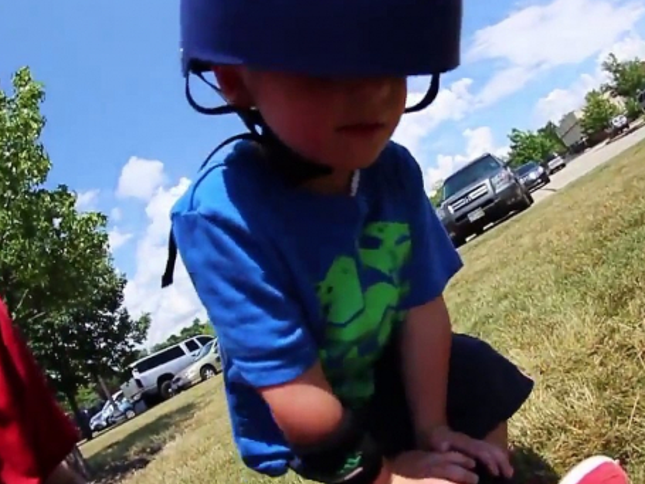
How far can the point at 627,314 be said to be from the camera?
117 inches

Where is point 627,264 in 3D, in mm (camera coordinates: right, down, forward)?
(1305, 97, 3591)

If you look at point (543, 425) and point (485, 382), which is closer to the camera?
point (485, 382)

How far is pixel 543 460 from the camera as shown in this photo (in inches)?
92.8

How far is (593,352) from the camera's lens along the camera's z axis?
279cm

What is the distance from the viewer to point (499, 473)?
1.74 m

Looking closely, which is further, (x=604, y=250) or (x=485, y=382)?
(x=604, y=250)

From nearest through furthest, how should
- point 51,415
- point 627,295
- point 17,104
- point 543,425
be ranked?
point 51,415 < point 543,425 < point 627,295 < point 17,104

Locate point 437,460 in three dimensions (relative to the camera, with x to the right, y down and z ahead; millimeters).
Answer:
(234, 445, 1735)

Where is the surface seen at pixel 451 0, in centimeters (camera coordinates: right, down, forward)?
(24, -45, 157)

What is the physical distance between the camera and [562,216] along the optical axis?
8.79 metres

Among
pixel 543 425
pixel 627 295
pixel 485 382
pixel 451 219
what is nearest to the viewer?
pixel 485 382

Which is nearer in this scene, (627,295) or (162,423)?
(627,295)

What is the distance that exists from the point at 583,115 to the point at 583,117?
15 cm

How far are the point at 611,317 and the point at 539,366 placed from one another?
1.16 ft

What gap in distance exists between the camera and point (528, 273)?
17.1 feet

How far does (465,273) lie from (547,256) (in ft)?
10.5

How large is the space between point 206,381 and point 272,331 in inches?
1024

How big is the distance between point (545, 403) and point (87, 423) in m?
34.6

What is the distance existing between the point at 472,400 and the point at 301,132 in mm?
802

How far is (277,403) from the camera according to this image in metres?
1.57

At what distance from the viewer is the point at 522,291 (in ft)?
14.8

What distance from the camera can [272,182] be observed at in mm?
1712
